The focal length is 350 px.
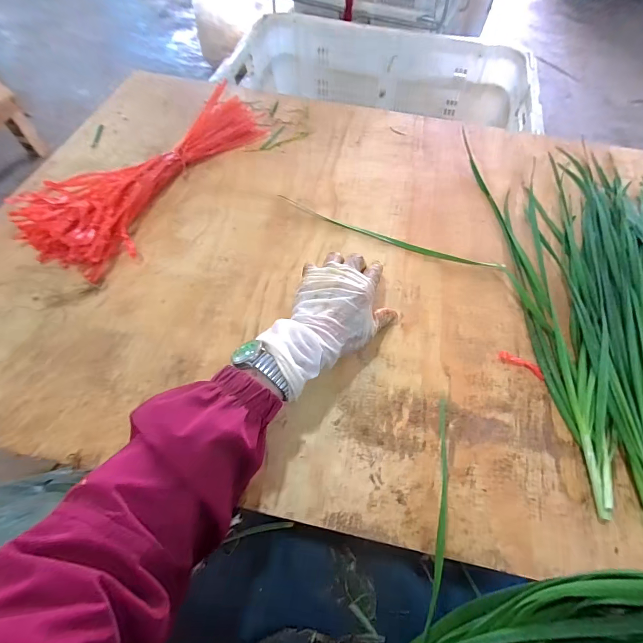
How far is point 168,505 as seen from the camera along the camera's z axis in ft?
0.69

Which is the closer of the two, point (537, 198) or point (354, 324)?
point (354, 324)

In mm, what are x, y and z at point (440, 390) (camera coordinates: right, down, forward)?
(120, 70, 336)

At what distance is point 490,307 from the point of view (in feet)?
1.27

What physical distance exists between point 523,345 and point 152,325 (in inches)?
15.65

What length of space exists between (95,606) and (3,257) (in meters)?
0.44

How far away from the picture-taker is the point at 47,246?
1.379 ft

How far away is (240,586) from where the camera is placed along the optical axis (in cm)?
31.6

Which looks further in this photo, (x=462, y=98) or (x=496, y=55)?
(x=462, y=98)

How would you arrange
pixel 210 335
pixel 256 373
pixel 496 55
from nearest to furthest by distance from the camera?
1. pixel 256 373
2. pixel 210 335
3. pixel 496 55

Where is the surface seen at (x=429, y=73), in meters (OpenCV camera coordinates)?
(0.286, -0.641, 0.910)

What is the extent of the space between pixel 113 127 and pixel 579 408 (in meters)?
0.72

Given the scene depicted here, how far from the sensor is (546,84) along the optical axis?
153.4 cm

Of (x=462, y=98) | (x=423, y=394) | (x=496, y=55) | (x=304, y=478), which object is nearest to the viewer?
(x=304, y=478)

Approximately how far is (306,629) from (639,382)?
383 mm

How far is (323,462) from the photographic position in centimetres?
30.6

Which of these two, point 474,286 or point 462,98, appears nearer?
point 474,286

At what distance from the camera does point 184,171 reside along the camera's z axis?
49.8cm

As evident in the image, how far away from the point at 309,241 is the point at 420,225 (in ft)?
0.48

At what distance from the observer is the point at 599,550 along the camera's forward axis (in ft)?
0.86

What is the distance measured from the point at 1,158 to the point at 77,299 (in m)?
1.39

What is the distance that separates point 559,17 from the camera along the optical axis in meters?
1.91

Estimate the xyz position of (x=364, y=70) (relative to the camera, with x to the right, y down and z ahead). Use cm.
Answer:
(12.0, -66.1, 94.0)
